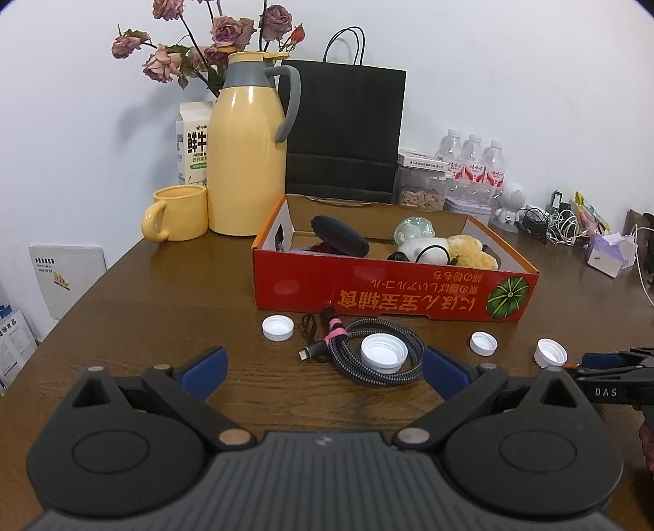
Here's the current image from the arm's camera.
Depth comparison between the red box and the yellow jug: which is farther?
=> The yellow jug.
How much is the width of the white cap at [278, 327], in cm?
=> About 3.0 cm.
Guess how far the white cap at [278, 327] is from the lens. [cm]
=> About 28.6 cm.
